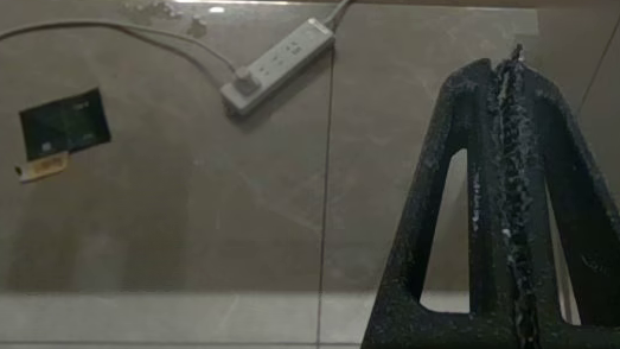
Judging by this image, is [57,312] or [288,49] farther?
[288,49]

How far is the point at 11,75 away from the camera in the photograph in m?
1.35

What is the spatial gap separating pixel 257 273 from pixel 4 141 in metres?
0.47

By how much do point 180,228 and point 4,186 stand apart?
0.936 ft

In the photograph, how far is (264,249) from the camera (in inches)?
46.29

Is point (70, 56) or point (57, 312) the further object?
point (70, 56)

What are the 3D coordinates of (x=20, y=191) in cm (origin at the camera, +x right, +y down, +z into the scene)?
(-43.4, 2.2, 124.9)

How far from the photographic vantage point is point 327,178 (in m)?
1.22

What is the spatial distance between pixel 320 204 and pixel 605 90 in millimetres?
511

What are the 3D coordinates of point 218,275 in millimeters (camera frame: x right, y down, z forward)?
(-127, 145, 1163)

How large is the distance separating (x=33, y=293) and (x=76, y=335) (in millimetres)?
93

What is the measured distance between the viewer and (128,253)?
119.0 cm

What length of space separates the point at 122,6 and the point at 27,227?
1.399 ft

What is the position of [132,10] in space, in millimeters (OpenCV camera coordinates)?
(-308, -295, 1398)

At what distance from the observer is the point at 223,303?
1.15 m

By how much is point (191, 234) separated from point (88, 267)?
15.2 cm

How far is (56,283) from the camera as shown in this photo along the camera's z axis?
1179 millimetres

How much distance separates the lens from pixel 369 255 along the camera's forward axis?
1.16m

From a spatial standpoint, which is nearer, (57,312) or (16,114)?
(57,312)

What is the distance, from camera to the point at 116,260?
1186 millimetres

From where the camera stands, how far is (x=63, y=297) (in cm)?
116.9
